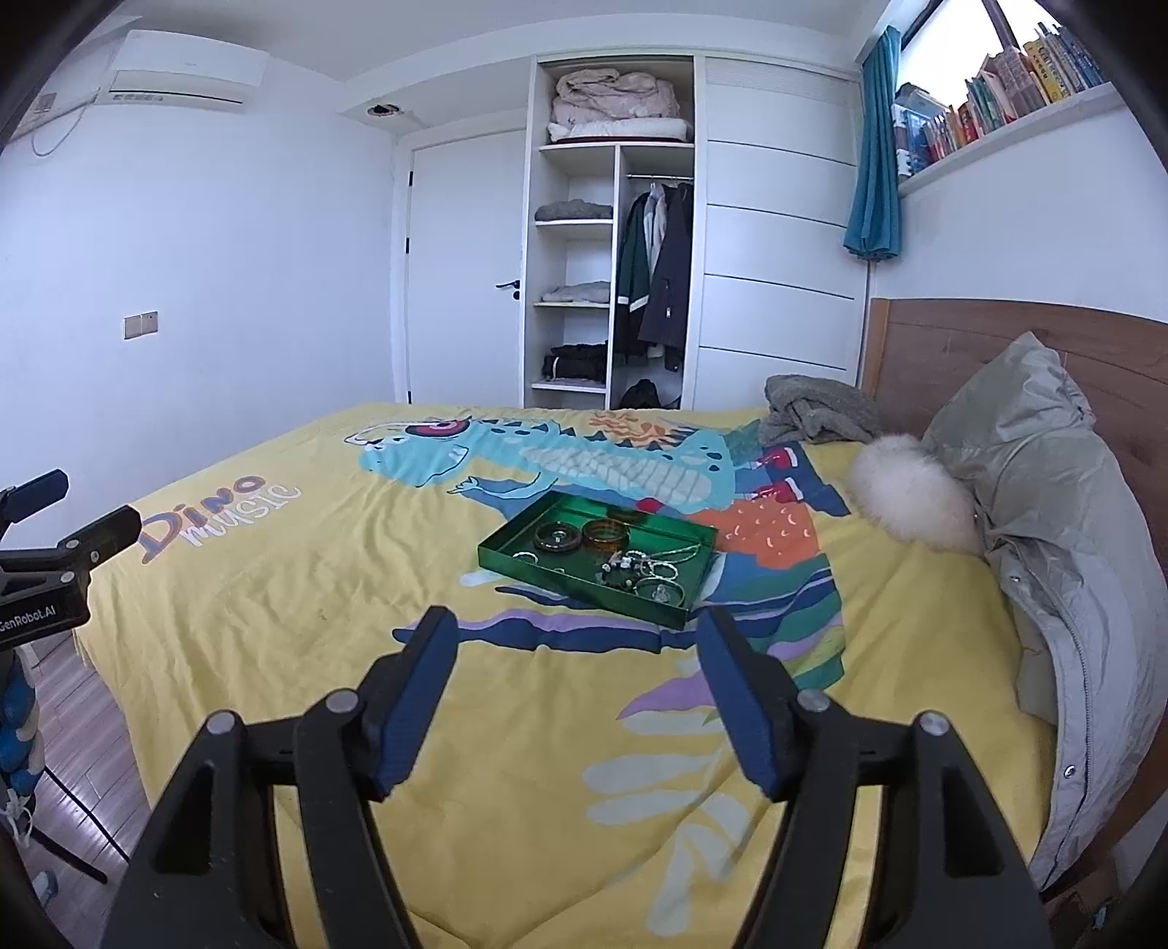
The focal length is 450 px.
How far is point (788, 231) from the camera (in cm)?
140.6
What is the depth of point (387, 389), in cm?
274.5
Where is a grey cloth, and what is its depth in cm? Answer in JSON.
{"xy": [809, 409], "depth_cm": 92.6}
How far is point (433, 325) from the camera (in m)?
2.57
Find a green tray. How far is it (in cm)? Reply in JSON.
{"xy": [650, 531], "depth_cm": 72.8}
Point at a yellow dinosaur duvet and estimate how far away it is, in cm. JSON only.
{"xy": [577, 802], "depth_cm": 30.4}
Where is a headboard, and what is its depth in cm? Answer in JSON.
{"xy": [922, 347], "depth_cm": 92.1}
